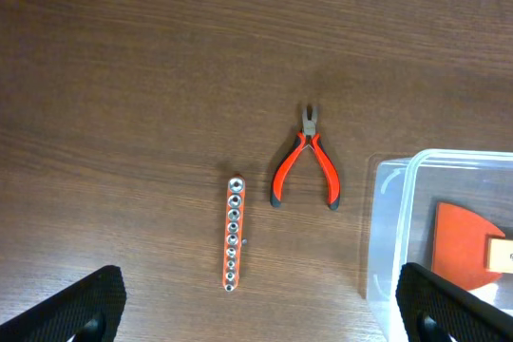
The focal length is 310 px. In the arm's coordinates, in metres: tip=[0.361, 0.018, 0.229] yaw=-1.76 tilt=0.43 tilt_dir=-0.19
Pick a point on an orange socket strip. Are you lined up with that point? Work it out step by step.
Orange socket strip: pixel (236, 191)
Spot straight below the gripper: (261, 197)
Gap right in the picture ≈ -0.026 m
Gap up in the picture ≈ 0.007 m
Picture right, in the arm's axes = (cos(yaw), sin(yaw)) = (cos(-1.76), sin(-1.76)) = (-0.188, -0.982)
Picture up, in the arm's axes = (-sin(yaw), cos(yaw)) = (0.982, -0.188)
Move = gap right * picture right + gap up * picture up = -0.026 * (-0.188, -0.982) + 0.007 * (0.982, -0.188) = (0.012, 0.024) m
New position = tip + move = (0.361, 0.018) + (0.012, 0.024) = (0.373, 0.042) m
Length of the move = sqrt(0.012^2 + 0.024^2) = 0.027 m
Lined up (within 0.02 m)? 0.027 >= 0.02, so no
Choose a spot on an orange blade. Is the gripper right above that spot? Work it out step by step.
Orange blade: pixel (464, 231)
Spot straight below the gripper: (261, 197)
Gap right in the picture ≈ 0.217 m
Gap up in the picture ≈ -0.034 m
Picture right, in the arm's axes = (cos(yaw), sin(yaw)) = (cos(-1.76), sin(-1.76)) = (-0.188, -0.982)
Picture up, in the arm's axes = (-sin(yaw), cos(yaw)) = (0.982, -0.188)
Move = gap right * picture right + gap up * picture up = 0.217 * (-0.188, -0.982) + (-0.034) * (0.982, -0.188) = (-0.074, -0.207) m
New position = tip + move = (0.361, 0.018) + (-0.074, -0.207) = (0.287, -0.189) m
Length of the move = sqrt((-0.074)^2 + (-0.207)^2) = 0.220 m
Lined up (within 0.02 m)? 0.220 >= 0.02, so no
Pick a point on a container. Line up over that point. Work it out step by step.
Container: pixel (507, 185)
Spot straight below the gripper: (261, 197)
Gap right in the picture ≈ 0.272 m
Gap up in the picture ≈ 0.015 m
Picture right, in the arm's axes = (cos(yaw), sin(yaw)) = (cos(-1.76), sin(-1.76)) = (-0.188, -0.982)
Picture up, in the arm's axes = (-sin(yaw), cos(yaw)) = (0.982, -0.188)
Move = gap right * picture right + gap up * picture up = 0.272 * (-0.188, -0.982) + 0.015 * (0.982, -0.188) = (-0.036, -0.270) m
New position = tip + move = (0.361, 0.018) + (-0.036, -0.270) = (0.325, -0.252) m
Length of the move = sqrt((-0.036)^2 + (-0.270)^2) = 0.272 m
Lined up before the move (within 0.02 m)? 0.272 >= 0.02, so no
